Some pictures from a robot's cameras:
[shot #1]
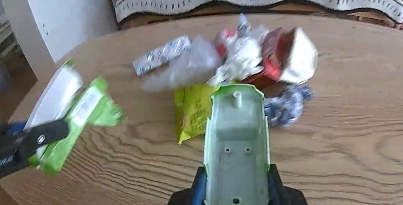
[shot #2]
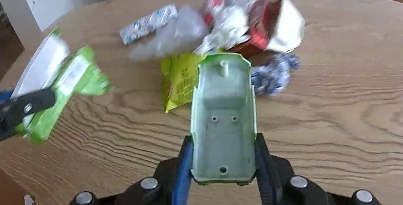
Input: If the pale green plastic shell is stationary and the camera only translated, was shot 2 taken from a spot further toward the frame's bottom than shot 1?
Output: yes
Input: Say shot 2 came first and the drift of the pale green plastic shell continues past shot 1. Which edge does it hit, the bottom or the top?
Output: the bottom
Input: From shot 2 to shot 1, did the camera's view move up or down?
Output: up
